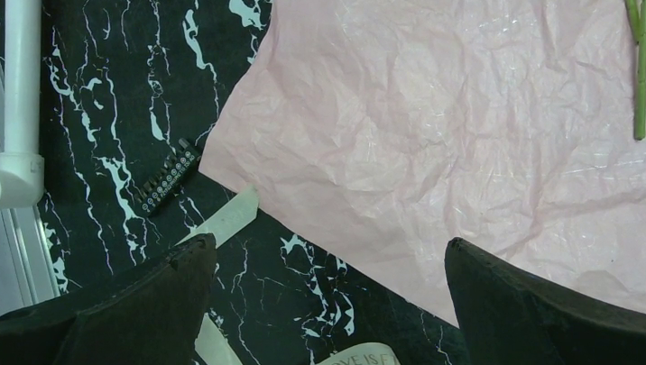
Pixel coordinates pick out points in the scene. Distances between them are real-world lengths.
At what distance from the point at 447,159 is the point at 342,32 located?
4.99 inches

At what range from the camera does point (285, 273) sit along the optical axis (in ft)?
1.062

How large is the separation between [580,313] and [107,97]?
39.3 centimetres

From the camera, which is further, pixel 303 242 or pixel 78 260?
pixel 78 260

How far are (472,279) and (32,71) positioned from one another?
413 millimetres

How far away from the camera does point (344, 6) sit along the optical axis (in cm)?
30.5

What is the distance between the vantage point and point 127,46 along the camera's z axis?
356 mm

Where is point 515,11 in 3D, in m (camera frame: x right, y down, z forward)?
(0.139, -0.123, 0.279)

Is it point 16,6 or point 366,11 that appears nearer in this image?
point 366,11

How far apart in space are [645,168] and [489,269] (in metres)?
0.236

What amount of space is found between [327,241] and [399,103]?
0.396 ft

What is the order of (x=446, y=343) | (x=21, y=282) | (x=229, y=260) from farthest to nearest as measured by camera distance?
(x=21, y=282)
(x=229, y=260)
(x=446, y=343)

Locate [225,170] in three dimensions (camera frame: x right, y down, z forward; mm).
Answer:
(-82, -10, 332)

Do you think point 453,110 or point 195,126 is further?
point 195,126

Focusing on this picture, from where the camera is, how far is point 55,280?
38.1cm

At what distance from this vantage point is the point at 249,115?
324 millimetres

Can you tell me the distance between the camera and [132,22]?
0.355 m

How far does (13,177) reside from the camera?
1.132 ft

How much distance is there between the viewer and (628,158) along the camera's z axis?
0.261 meters

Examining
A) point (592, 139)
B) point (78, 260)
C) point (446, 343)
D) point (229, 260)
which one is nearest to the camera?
point (592, 139)

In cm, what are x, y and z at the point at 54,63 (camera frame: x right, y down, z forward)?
(-25.2, -11.2, 37.5)

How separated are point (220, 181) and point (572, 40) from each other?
288 mm

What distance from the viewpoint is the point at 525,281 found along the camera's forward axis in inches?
3.70
